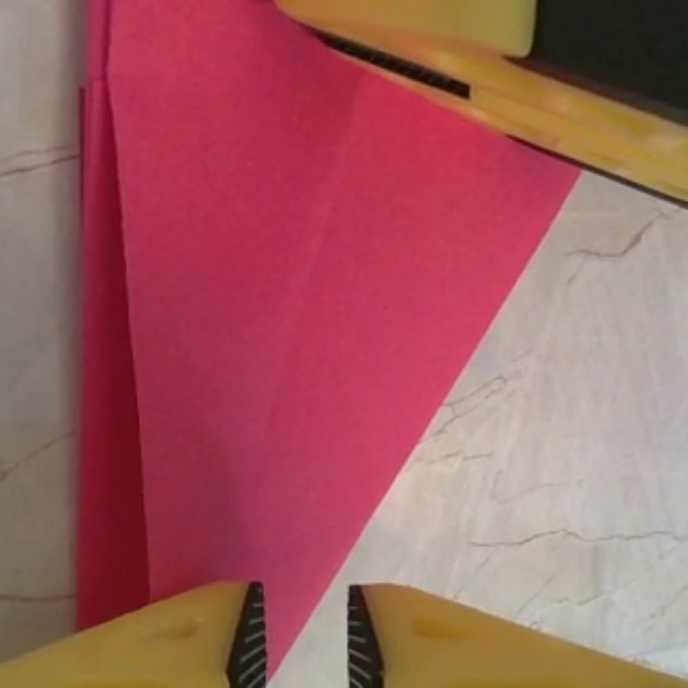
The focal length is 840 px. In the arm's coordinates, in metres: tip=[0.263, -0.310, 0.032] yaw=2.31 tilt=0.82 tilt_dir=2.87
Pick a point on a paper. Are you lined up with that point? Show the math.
Paper: pixel (326, 234)
Spot straight below the gripper: (225, 588)
Gap right in the image: about 0.016 m
Gap up in the image: about 0.044 m
Image right, in the arm's axes = (cos(yaw), sin(yaw)) = (cos(2.31), sin(2.31)) = (-0.674, 0.739)
Image up, in the arm's axes = (-sin(yaw), cos(yaw)) = (-0.739, -0.674)
Move = gap right * image right + gap up * image up = 0.016 * (-0.674, 0.739) + 0.044 * (-0.739, -0.674) = (-0.043, -0.018) m
Target = tip + move = (0.263, -0.310) + (-0.043, -0.018) = (0.220, -0.328) m
Distance to move = sqrt((-0.043)^2 + (-0.018)^2) = 0.047 m
Lined up (within 0.02 m)? 0.047 >= 0.02, so no
